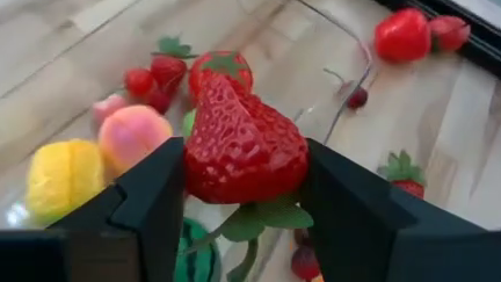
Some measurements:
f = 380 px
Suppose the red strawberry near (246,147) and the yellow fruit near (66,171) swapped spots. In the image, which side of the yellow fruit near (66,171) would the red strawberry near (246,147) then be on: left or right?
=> left
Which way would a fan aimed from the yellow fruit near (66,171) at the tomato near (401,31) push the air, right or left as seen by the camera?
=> right
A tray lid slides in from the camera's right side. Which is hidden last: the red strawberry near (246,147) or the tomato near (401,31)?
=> the red strawberry
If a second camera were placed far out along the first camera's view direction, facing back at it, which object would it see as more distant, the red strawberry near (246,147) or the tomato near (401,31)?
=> the red strawberry
